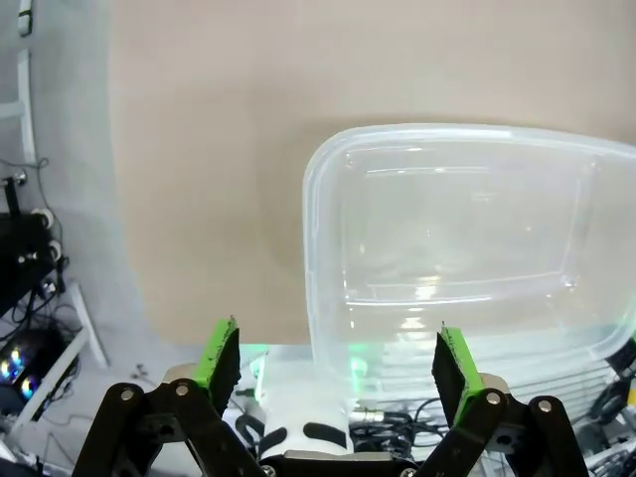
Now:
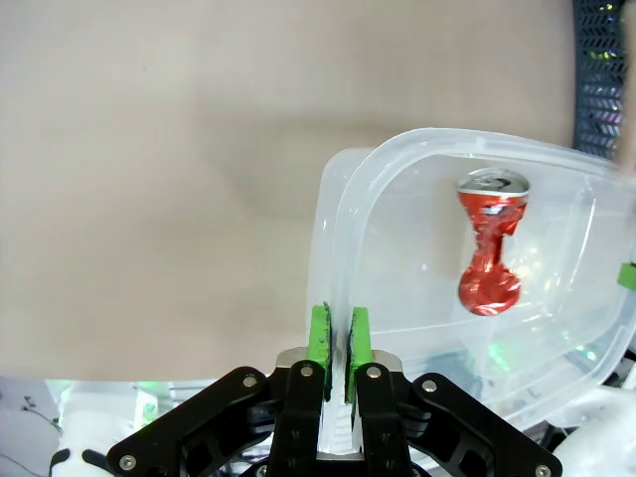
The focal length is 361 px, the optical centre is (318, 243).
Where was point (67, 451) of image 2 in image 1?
[283, 430]
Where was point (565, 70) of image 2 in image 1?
out of view
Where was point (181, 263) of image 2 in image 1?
[488, 211]
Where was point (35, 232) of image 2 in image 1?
[323, 164]
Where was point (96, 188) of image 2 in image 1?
[416, 121]
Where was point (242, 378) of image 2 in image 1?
on the gripper
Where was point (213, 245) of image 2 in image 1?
[519, 195]
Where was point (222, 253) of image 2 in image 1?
[524, 203]
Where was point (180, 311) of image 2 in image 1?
[473, 262]
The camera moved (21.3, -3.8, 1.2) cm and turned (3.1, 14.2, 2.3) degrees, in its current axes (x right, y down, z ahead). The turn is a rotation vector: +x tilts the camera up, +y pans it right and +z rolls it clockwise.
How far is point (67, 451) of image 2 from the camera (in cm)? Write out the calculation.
In image 1: (283, 430)
Lens distortion: too large to triangulate
Depth ≈ 34.5 cm
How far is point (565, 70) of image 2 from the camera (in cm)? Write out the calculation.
In image 1: out of view, so can't triangulate
Depth ≈ 37.2 cm
